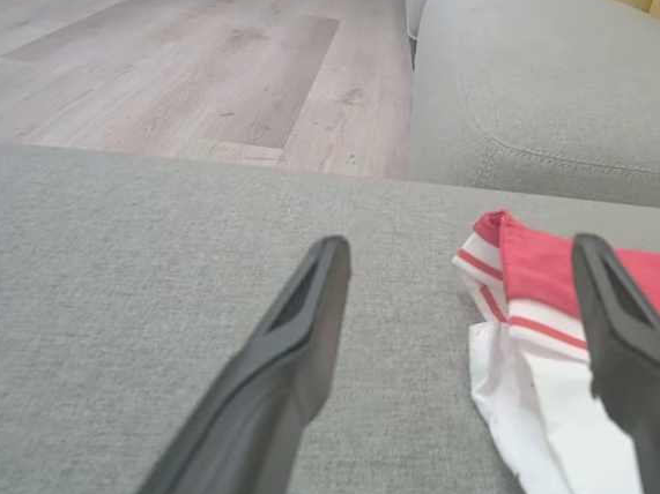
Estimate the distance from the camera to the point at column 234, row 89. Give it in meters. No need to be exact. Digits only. 1.4
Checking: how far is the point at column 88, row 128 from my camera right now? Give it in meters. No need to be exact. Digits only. 1.2
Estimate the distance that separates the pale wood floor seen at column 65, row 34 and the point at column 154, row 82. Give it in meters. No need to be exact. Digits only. 0.4
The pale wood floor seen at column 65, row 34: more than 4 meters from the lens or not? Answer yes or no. no
